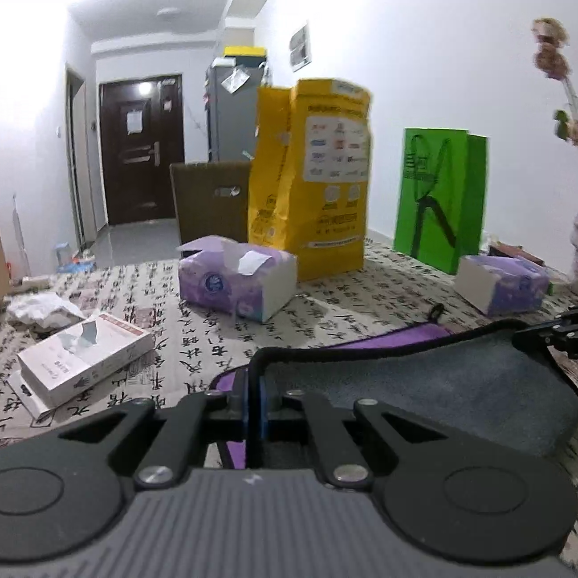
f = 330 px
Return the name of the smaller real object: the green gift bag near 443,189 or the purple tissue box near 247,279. The purple tissue box.
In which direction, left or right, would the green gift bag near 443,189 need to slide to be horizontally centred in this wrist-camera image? Left.
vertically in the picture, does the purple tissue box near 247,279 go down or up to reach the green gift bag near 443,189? Up.
